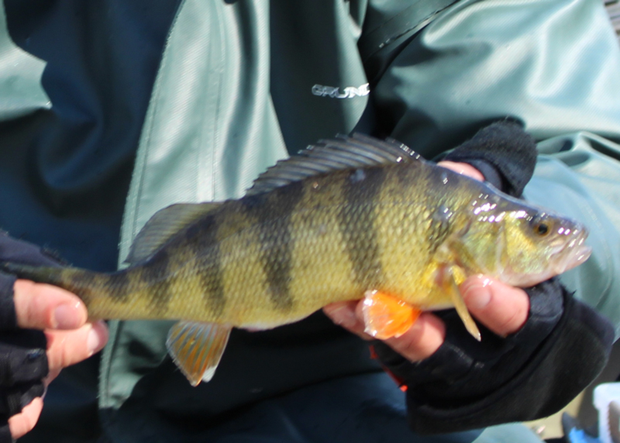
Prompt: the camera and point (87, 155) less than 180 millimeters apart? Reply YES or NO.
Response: NO

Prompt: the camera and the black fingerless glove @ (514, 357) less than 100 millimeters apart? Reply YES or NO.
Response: NO

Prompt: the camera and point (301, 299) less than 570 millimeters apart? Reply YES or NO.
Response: YES

